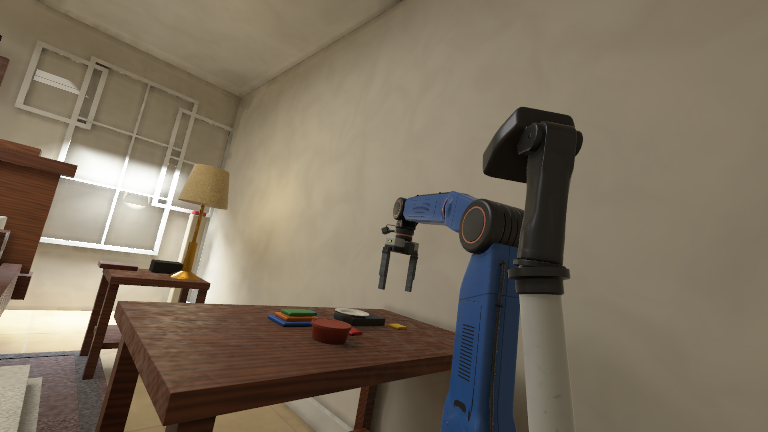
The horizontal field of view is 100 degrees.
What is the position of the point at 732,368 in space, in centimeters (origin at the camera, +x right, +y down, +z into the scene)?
(96.9, 42.4, 90.2)

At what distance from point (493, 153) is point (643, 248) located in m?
1.021

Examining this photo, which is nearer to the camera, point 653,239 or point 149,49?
point 653,239

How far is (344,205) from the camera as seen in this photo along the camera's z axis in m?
2.311

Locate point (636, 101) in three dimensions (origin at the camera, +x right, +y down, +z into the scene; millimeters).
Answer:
(938, -425, 1205)

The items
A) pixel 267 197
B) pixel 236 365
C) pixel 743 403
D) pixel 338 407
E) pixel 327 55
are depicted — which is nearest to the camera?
pixel 236 365

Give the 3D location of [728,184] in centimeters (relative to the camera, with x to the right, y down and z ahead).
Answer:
(104.9, -9.6, 98.8)

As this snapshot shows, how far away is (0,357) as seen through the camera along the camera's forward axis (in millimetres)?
2097

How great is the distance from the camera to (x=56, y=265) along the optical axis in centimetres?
328.8

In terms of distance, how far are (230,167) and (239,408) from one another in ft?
13.444

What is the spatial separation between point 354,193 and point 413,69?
90.5 cm

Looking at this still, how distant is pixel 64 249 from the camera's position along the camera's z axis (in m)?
3.326

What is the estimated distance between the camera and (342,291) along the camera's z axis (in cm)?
212.0

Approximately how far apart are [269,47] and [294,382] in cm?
341.1

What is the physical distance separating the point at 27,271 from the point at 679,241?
13.325ft

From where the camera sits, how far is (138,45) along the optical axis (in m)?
3.642

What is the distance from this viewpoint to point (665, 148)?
3.655 ft

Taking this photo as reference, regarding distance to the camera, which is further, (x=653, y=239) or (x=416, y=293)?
(x=416, y=293)

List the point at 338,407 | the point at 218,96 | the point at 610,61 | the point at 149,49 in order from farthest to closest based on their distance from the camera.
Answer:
the point at 218,96 > the point at 149,49 > the point at 338,407 > the point at 610,61

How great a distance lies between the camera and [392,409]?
164.9 centimetres

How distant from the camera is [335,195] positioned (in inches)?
95.11

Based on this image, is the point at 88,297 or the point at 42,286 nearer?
the point at 42,286

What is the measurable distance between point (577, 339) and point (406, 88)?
1690 mm
